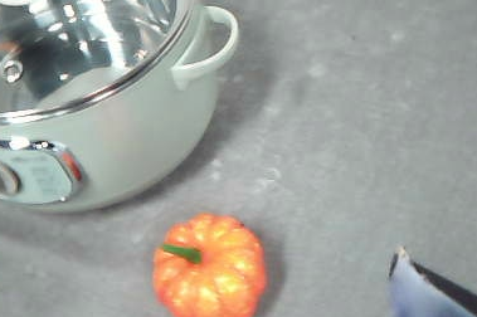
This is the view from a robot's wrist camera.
The gap from the gripper tips to the pot handle at 185,72 is around eleven inches.
To touch the orange pumpkin, the robot must shift its gripper zero inches to the right, six inches down and eight inches forward.
